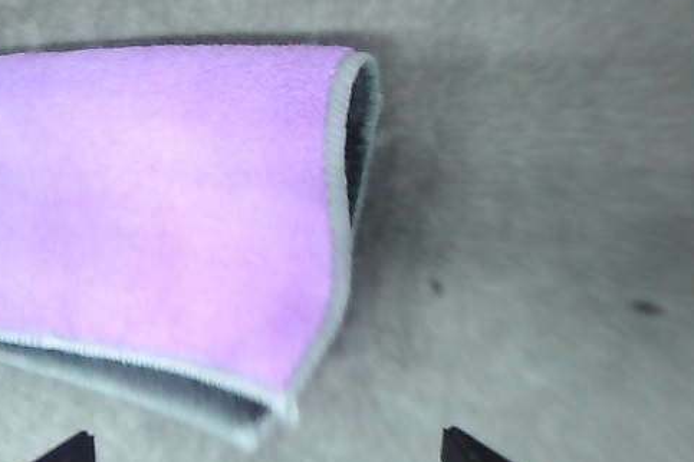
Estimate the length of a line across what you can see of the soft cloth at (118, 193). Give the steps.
Real span ≈ 12.2 cm
Endpoints: (118, 49), (118, 388)
Apparent span = 388 - 49 = 339 px
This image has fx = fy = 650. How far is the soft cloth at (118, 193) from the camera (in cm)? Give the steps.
Depth = focal length · real span / apparent span = 650 · 12.2 / 339 = 23.4 cm
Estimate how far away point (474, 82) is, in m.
0.185
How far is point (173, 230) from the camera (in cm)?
23.0
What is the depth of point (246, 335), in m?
0.213
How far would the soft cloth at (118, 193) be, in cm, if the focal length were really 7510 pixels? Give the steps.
Depth = focal length · real span / apparent span = 7510 · 12.2 / 339 = 270.3 cm
